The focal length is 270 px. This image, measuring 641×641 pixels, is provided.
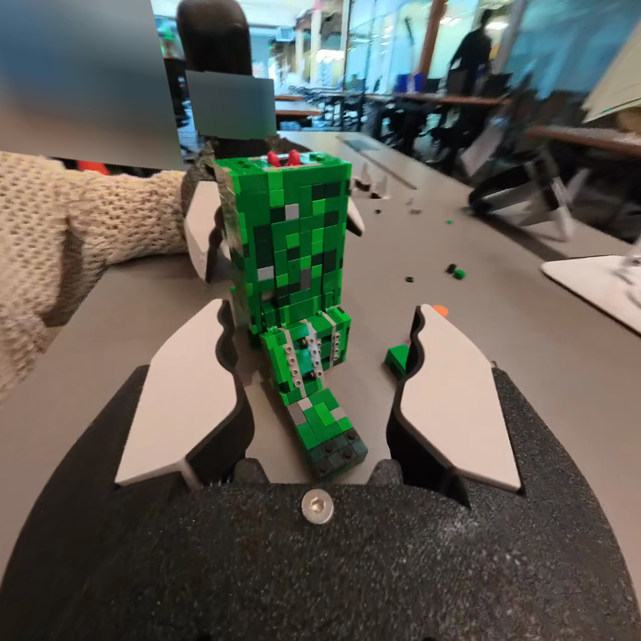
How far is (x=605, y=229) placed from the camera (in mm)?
2325

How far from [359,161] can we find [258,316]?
0.963 m

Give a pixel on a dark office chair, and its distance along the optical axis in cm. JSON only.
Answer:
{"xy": [215, 52], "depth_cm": 18.0}

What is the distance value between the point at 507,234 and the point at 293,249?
17.36 inches

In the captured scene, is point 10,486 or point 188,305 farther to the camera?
point 188,305

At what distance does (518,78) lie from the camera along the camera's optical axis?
4014 mm

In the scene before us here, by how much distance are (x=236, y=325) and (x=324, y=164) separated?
162 mm

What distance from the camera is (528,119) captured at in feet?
13.081

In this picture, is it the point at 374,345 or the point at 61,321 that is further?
the point at 61,321

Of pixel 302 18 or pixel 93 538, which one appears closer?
pixel 93 538

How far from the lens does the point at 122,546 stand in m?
0.045

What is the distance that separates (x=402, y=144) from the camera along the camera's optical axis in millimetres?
3723

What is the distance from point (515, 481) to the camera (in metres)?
0.057

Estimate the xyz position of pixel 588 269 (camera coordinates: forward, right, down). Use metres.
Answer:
(0.352, 0.350, -0.067)

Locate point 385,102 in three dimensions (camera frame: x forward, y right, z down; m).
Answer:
(3.532, 0.853, -2.861)

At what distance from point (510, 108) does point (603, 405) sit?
13.115 ft

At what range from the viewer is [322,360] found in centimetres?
20.8

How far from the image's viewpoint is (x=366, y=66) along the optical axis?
174.33 inches
